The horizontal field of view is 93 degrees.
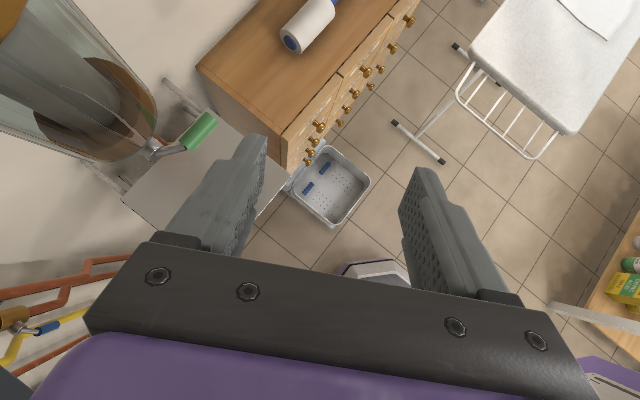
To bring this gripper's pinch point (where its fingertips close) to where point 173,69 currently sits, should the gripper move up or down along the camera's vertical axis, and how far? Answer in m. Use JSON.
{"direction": "up", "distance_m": 0.208}

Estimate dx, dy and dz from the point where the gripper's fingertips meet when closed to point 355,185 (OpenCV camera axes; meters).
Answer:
(0.179, -0.064, 1.447)

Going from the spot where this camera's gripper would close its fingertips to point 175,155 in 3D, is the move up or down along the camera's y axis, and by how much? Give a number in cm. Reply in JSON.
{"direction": "up", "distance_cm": 5.9}

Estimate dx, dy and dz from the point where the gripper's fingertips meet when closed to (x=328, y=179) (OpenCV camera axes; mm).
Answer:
(36, -95, 1433)

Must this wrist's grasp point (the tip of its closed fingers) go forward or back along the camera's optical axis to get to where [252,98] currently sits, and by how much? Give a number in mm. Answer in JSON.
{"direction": "forward", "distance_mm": 403}

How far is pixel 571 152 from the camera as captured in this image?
5.997 ft

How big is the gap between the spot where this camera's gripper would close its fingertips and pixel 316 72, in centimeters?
48.3

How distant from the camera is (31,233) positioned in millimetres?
494

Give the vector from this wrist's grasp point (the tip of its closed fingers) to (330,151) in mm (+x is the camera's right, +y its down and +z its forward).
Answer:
(45, -235, 1391)

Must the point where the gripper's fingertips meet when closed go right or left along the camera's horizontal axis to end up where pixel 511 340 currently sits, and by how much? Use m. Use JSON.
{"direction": "right", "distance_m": 0.031}

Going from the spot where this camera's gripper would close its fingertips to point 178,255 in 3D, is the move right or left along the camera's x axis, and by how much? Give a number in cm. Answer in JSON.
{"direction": "left", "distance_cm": 3.9}

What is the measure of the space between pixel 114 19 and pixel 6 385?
404mm

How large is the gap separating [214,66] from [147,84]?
0.406 feet

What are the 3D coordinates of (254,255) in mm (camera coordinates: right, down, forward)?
(-331, 280, 1530)

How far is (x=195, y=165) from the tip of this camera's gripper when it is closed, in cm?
39.4

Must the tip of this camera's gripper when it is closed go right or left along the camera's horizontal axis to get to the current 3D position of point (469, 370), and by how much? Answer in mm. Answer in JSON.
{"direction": "right", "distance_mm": 19}

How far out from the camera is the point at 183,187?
47.9 centimetres

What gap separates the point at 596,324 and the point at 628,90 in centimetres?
150.9

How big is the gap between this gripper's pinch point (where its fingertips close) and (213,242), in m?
0.08

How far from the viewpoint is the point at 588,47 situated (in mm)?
859
